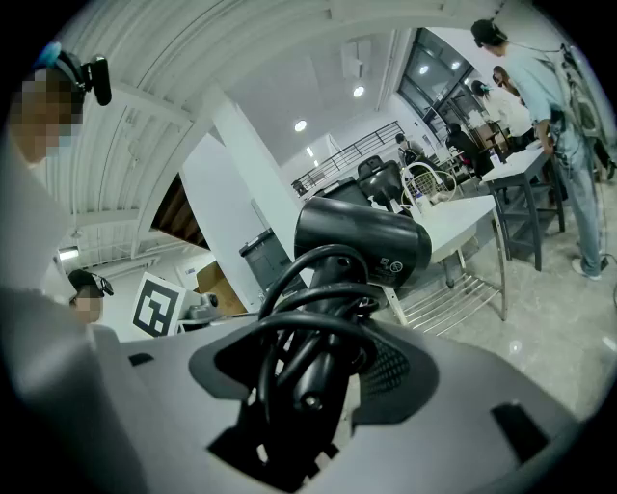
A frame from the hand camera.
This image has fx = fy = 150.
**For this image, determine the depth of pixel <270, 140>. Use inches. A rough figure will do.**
~178 inches

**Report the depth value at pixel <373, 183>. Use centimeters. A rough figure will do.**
~141 centimeters

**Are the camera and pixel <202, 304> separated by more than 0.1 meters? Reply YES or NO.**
YES

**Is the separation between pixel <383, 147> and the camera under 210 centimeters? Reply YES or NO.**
NO

